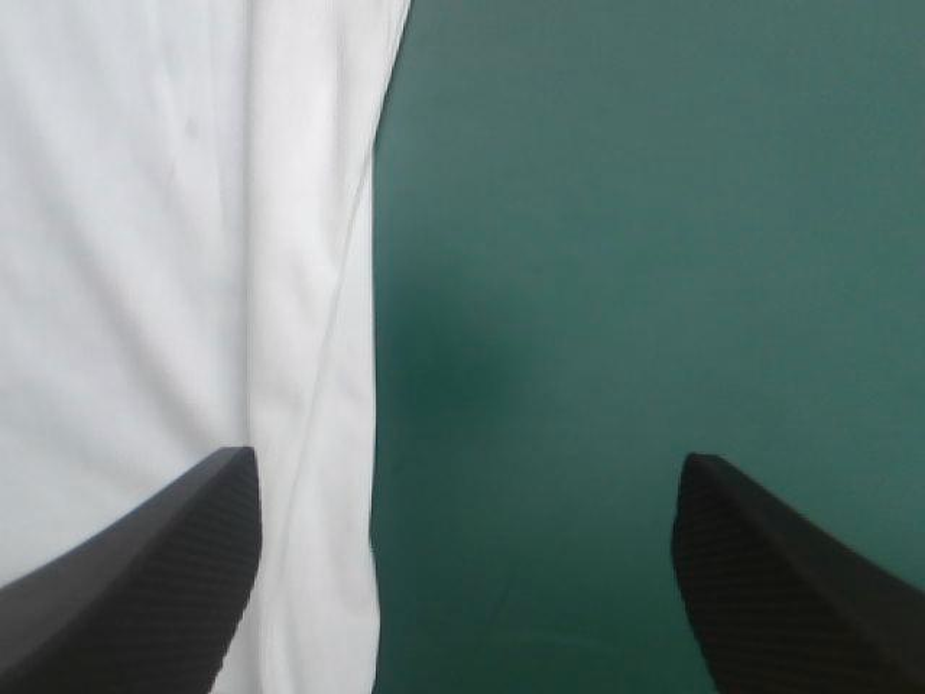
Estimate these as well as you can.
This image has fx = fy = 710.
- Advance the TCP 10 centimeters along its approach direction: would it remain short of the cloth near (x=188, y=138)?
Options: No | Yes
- Yes
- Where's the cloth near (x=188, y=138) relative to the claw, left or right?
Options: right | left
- left
